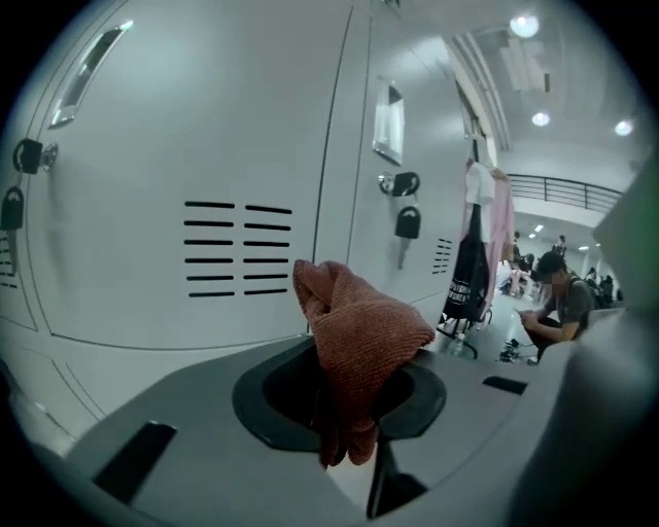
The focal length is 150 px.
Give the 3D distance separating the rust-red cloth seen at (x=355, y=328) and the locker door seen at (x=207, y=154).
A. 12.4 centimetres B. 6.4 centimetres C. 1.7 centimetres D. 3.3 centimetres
A
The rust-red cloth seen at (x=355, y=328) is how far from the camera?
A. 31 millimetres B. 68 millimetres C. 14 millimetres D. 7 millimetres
B
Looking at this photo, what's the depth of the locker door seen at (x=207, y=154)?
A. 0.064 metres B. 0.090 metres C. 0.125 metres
A
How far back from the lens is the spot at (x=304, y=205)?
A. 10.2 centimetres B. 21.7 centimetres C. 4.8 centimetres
A
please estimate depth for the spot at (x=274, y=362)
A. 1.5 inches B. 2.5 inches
B
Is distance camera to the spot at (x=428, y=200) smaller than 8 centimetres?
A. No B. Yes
A
